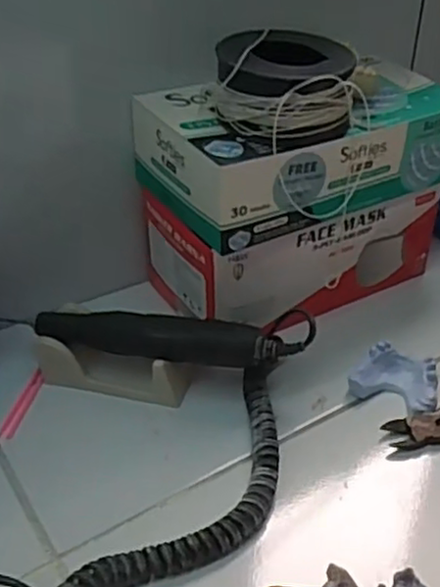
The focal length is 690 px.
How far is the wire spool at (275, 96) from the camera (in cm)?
42.0
